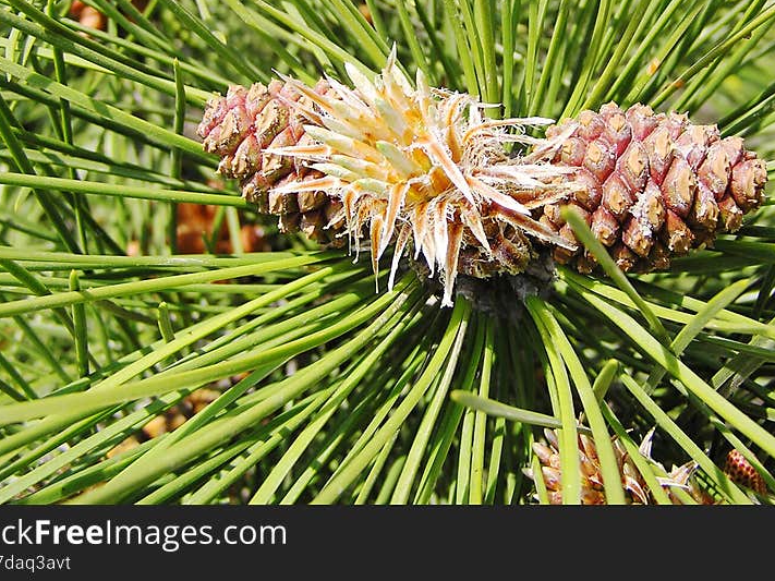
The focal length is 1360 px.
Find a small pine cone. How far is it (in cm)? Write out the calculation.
Position in the image: (649, 183)
Edge pixels: (531, 159), (762, 188)
Size in the image = sqrt((762 - 531)^2 + (188 - 159)^2) = 233 px
Real size ≈ 3.1 cm
Depth = focal length * real size / size in the image = 1360 * 3.1 / 233 = 18.1 cm
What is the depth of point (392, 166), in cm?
17.8
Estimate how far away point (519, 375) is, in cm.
20.4
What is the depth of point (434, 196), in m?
0.18
